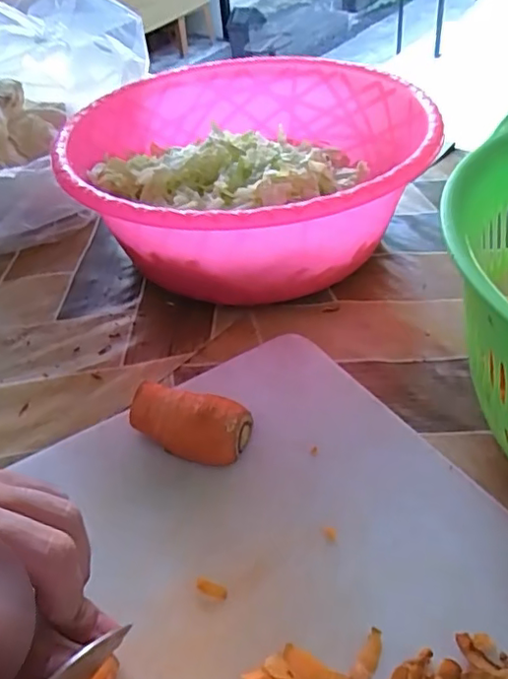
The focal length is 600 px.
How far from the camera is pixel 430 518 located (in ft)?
0.839

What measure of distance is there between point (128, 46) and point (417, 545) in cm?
41.8

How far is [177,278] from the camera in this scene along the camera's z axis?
0.371 m

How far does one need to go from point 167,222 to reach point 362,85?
0.226 meters

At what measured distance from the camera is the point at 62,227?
18.15 inches

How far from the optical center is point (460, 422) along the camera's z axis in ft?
0.998

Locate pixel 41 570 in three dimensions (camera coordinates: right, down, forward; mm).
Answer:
(-71, 77, 202)

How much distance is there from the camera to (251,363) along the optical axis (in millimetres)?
341

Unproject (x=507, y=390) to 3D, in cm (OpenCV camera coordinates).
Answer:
(9.0, 1.8, 21.4)

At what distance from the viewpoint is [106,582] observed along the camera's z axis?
9.63 inches

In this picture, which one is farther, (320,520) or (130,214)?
(130,214)

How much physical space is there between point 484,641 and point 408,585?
3.2cm

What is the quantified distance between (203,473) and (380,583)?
9.5 cm

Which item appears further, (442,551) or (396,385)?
(396,385)

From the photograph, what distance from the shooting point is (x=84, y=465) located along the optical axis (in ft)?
0.953

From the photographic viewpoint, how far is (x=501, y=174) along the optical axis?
274mm

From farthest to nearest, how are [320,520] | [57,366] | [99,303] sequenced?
1. [99,303]
2. [57,366]
3. [320,520]

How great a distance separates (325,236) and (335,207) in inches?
0.97

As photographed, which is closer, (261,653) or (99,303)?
(261,653)

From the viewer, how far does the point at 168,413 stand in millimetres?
287

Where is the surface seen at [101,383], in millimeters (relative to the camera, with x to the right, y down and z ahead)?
(-87, 25, 348)

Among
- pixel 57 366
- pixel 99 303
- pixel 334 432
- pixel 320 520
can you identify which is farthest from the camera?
pixel 99 303

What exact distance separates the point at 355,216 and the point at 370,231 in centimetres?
3.6
